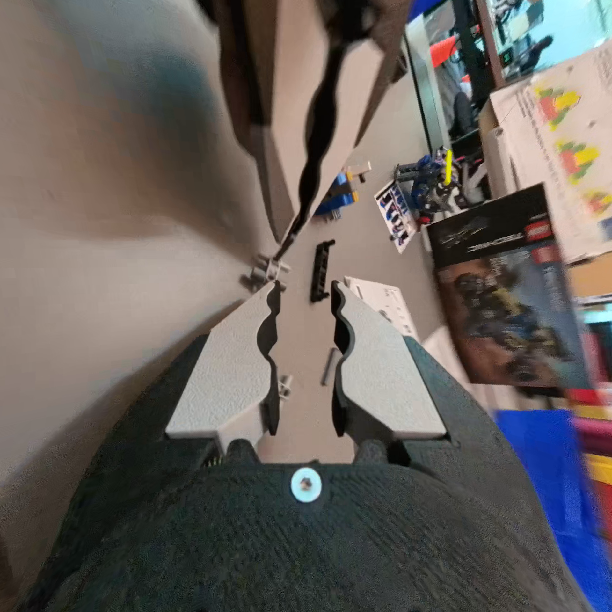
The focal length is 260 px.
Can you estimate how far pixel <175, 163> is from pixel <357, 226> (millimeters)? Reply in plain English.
Measured point to point, pixel <357, 226> and pixel <175, 163> are 181 millimeters apart.
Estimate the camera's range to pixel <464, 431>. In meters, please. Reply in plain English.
The distance between the lens and pixel <464, 431> is 0.063 meters.
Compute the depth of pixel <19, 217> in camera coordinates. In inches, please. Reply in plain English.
The camera is separated from pixel <19, 217> by 4.0 inches.
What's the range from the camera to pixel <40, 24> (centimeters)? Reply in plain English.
Pixel <40, 24> lies at roughly 11.5 centimeters from the camera.
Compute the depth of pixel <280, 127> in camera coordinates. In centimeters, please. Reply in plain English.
Looking through the camera, pixel <280, 127> is about 11.2 centimeters away.
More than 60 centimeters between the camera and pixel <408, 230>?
No
